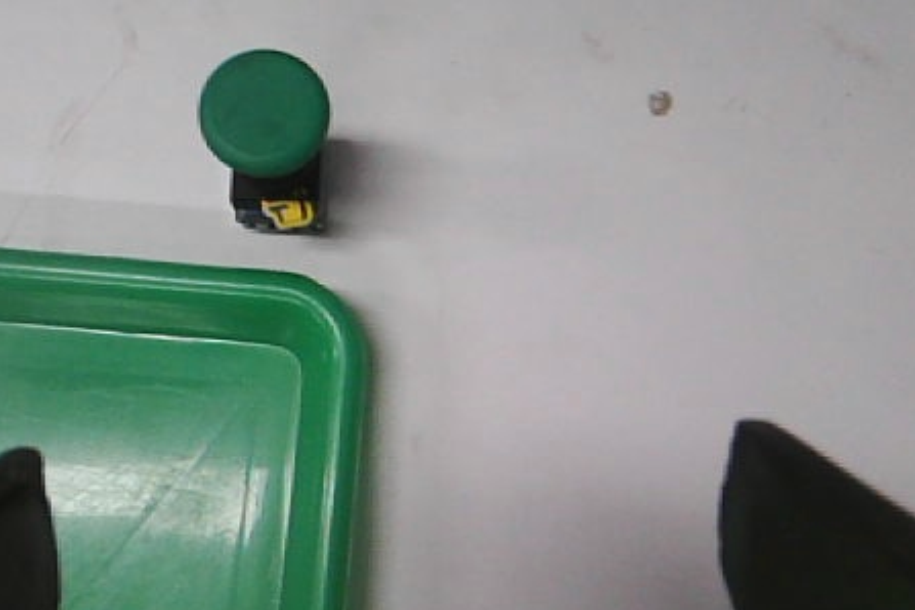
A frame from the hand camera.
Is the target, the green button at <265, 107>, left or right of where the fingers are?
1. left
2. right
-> 1.
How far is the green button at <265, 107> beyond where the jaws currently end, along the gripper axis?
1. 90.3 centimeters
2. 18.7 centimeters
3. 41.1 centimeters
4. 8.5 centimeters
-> 2.
